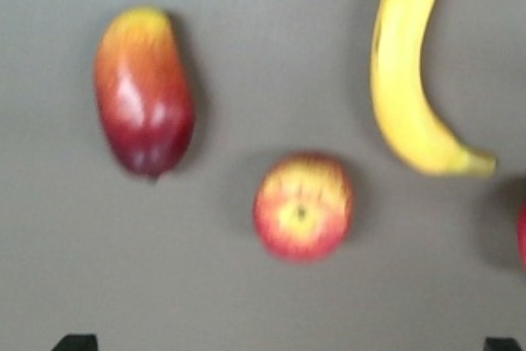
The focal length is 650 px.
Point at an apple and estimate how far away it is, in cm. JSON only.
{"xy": [301, 205], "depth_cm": 44.0}
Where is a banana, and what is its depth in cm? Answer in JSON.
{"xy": [407, 51], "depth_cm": 44.4}
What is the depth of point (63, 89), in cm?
50.3
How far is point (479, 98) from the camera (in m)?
0.484
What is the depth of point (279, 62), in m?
0.489
